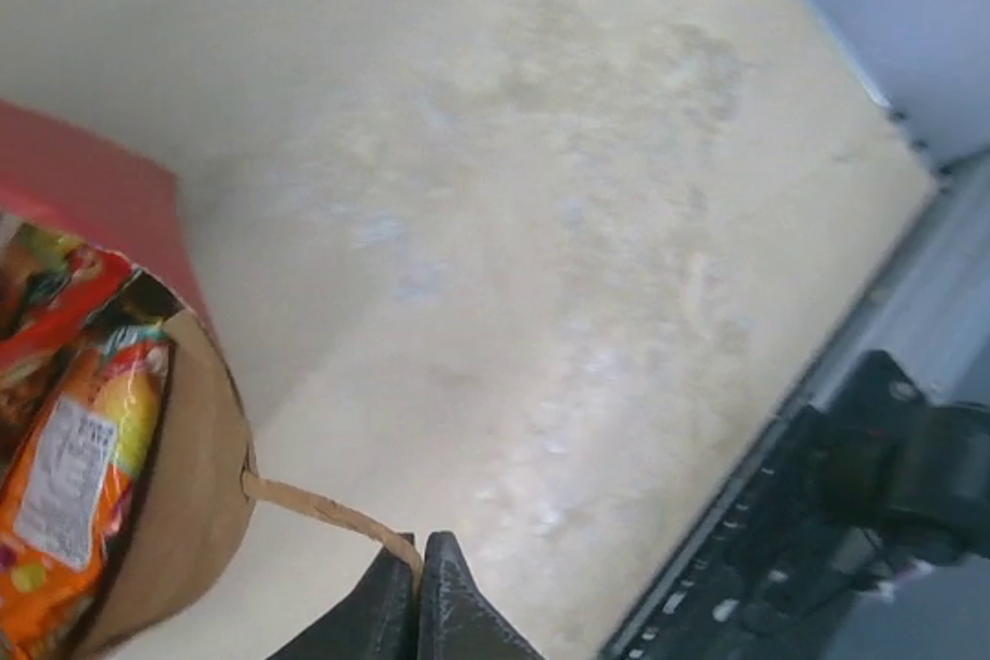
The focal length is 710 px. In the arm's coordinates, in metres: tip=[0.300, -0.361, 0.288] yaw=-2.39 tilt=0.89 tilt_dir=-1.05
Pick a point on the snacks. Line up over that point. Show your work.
Snacks: pixel (50, 467)
Where the gripper would land: (317, 481)
Gap right in the image ≈ -0.106 m
Gap up in the image ≈ 0.013 m
Image right, in the arm's axes = (cos(yaw), sin(yaw)) = (cos(-2.39), sin(-2.39)) = (-0.731, -0.683)
Image up, in the arm's axes = (-sin(yaw), cos(yaw)) = (0.683, -0.731)
Move = gap right · image right + gap up · image up = -0.106 · (-0.731, -0.683) + 0.013 · (0.683, -0.731) = (0.086, 0.063) m
Target = tip + move = (0.300, -0.361) + (0.086, 0.063) = (0.386, -0.298) m
Length of the move = √(0.086² + 0.063²) = 0.107 m
Lined up before moving (within 0.02 m)? 0.107 ≥ 0.02, so no
